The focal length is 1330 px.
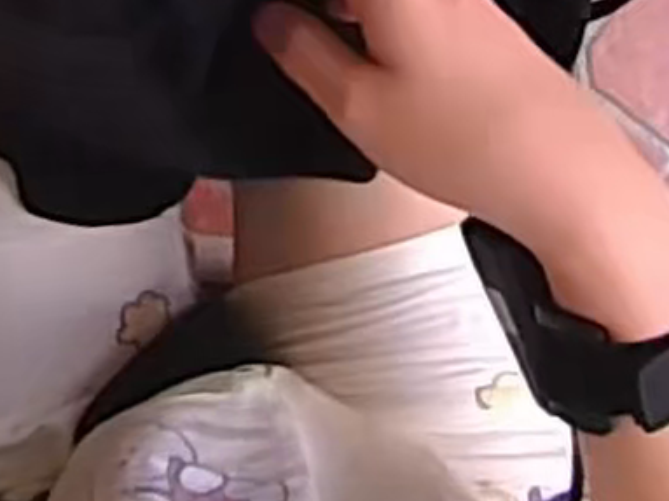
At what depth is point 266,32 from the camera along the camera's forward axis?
420 mm

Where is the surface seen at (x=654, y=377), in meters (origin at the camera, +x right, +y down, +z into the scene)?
(0.086, 0.034, 0.379)

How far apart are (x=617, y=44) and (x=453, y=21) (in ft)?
2.08

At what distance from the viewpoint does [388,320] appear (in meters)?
0.55

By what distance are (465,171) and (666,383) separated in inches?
3.08

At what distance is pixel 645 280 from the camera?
1.262 ft

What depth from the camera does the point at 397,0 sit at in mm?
381

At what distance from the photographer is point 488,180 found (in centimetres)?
37.8

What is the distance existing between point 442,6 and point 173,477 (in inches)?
6.13

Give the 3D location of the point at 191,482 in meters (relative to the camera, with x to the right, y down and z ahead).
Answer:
(-0.042, 0.067, 0.393)

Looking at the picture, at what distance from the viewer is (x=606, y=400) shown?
1.291ft

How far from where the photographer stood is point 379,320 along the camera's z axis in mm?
548

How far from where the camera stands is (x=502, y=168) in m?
0.38

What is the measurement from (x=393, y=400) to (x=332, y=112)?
186mm

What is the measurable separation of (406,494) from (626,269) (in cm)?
10.0

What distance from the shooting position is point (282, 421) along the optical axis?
0.45 metres

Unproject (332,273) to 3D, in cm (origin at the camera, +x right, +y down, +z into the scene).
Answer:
(-0.1, 0.9, 55.4)
